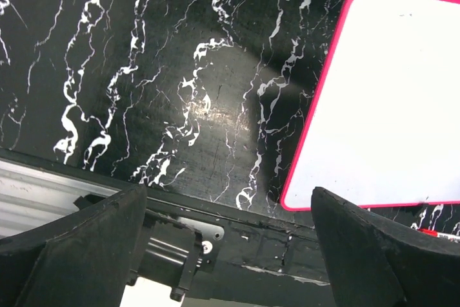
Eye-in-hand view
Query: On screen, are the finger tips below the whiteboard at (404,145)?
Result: Yes.
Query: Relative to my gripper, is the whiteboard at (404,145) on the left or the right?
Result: Right.
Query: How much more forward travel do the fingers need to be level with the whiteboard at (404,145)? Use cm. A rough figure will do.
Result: 18 centimetres.
